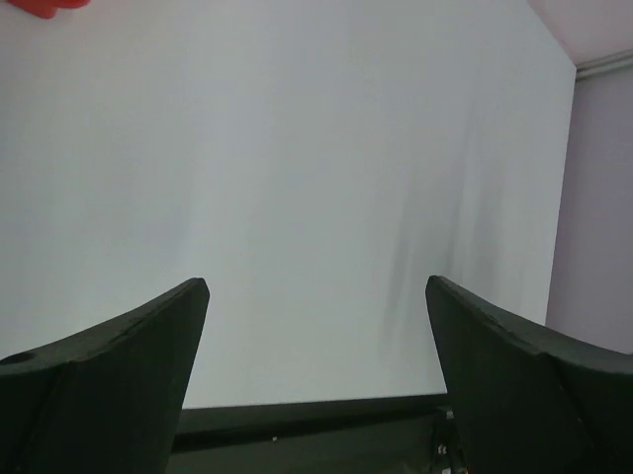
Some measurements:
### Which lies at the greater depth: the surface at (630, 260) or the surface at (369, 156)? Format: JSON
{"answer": "surface at (630, 260)"}

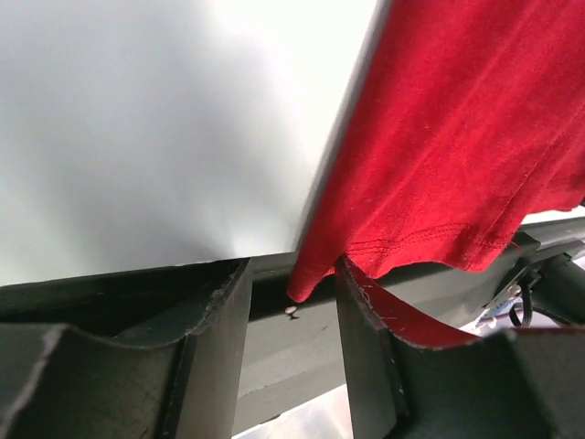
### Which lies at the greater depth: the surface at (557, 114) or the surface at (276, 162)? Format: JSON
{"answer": "surface at (557, 114)"}

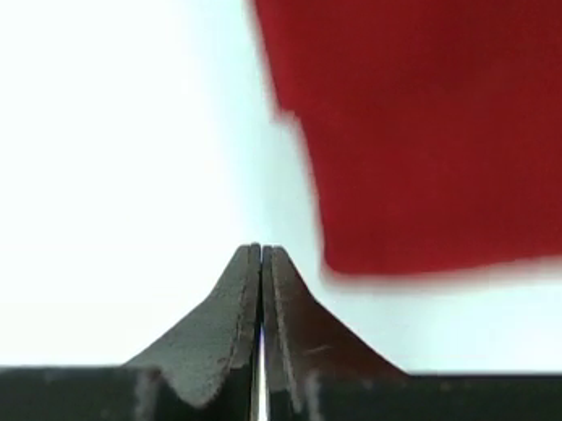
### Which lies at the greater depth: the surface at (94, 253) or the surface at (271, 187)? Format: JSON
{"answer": "surface at (94, 253)"}

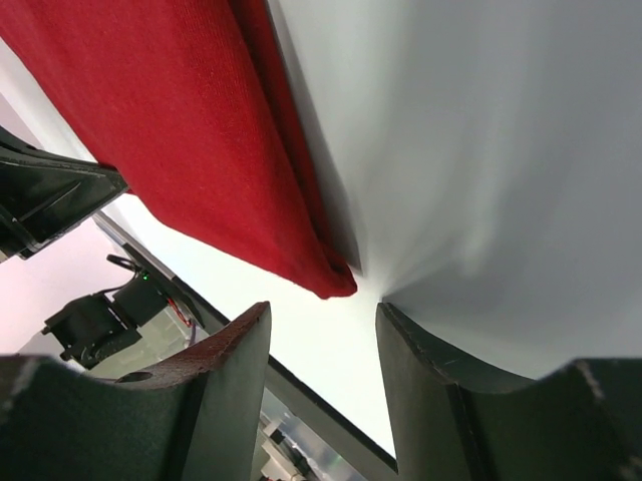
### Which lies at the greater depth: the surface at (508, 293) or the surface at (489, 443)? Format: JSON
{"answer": "surface at (508, 293)"}

